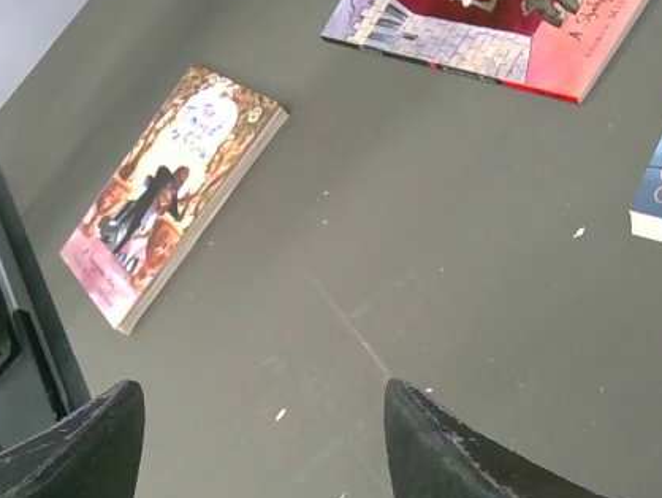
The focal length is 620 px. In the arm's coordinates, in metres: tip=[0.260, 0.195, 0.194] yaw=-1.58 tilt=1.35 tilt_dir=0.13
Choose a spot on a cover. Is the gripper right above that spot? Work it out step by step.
Cover: pixel (526, 7)
Where the gripper would land: (468, 494)
Gap right in the image ≈ 0.073 m
Gap up in the image ≈ 0.264 m
Image right, in the arm's axes = (cos(yaw), sin(yaw)) = (cos(-1.58), sin(-1.58)) = (-0.009, -1.000)
Image up, in the arm's axes = (-sin(yaw), cos(yaw)) = (1.000, -0.009)
Move = gap right × image right + gap up × image up = 0.073 × (-0.009, -1.000) + 0.264 × (1.000, -0.009) = (0.263, -0.075) m
Goal = tip + move = (0.260, 0.195) + (0.263, -0.075) = (0.523, 0.120) m
Distance to move = √(0.263² + (-0.075)²) = 0.273 m
Lined up (within 0.02 m)? 0.273 ≥ 0.02, so no
